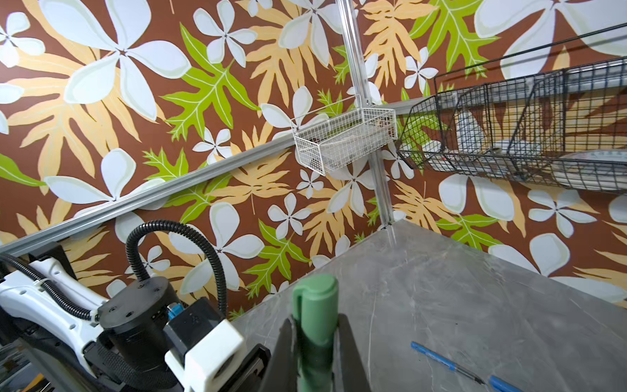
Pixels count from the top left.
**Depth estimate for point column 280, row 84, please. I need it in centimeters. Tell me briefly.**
Somewhere near 67.5 cm.

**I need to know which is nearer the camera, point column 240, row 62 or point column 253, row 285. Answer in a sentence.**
It looks like point column 240, row 62 is nearer.

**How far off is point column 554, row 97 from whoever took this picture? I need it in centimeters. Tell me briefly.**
About 38.0 cm from the camera.

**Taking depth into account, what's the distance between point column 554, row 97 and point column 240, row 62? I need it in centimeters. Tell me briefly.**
Looks like 64.6 cm.

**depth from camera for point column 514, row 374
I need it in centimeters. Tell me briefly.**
Roughly 39.3 cm from the viewpoint.

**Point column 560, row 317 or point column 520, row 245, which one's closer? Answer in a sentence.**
The closer one is point column 560, row 317.

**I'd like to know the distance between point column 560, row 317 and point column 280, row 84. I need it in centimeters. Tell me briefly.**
About 78.4 cm apart.

